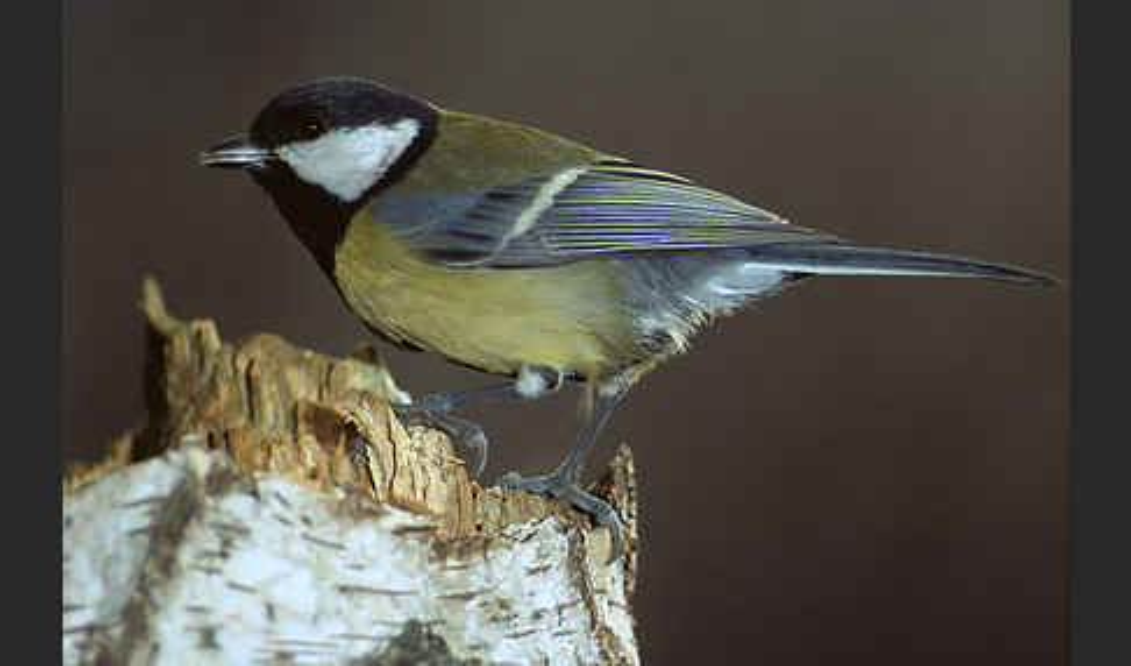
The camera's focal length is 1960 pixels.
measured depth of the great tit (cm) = 31.2
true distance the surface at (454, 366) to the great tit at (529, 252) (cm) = 2.3
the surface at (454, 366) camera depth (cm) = 31.8
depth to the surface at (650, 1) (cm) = 31.9
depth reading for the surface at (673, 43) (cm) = 31.8
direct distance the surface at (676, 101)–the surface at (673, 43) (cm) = 1.0
